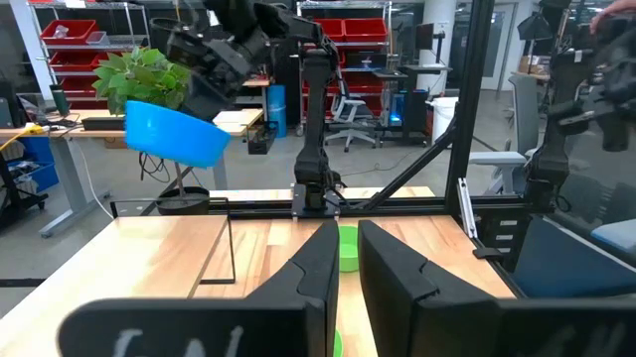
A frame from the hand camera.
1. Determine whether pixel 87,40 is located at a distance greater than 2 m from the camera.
yes
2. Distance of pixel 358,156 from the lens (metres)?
4.02 m
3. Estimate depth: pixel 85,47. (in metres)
4.42 m
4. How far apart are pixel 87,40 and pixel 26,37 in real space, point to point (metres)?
0.85 m
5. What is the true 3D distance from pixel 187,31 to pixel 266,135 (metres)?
2.09 m
